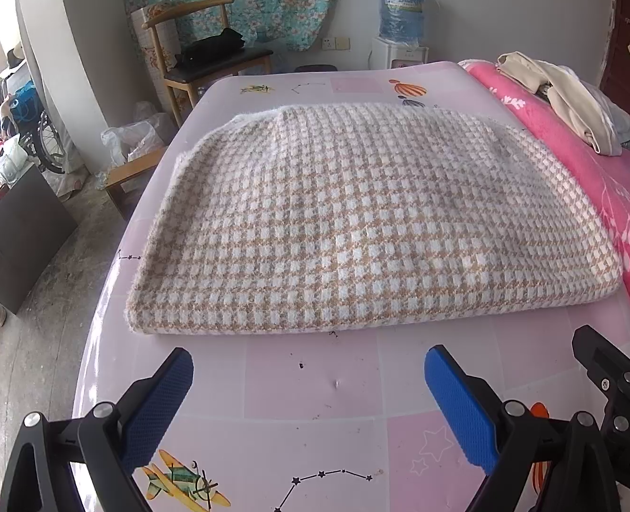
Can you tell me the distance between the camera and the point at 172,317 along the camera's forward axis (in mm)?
189

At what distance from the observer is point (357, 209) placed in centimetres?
21.8

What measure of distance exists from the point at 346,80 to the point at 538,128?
1.274ft

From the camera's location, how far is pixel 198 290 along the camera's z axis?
201 mm

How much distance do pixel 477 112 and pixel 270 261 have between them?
1.447 ft

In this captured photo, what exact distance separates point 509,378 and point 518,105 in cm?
51.7

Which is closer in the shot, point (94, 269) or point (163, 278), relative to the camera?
point (163, 278)

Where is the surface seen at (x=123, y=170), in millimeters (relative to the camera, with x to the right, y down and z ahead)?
(-737, -342, 911)

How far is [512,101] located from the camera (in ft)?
1.38

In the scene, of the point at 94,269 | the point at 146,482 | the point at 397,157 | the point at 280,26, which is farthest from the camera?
the point at 280,26

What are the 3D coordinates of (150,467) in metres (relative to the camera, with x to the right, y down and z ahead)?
(-0.123, 0.156, 0.147)

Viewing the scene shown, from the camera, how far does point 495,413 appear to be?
0.06m

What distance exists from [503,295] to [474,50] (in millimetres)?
2114

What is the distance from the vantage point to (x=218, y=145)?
298mm

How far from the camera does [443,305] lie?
0.18 m

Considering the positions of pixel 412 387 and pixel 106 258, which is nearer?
pixel 412 387

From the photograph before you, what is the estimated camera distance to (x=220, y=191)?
256mm
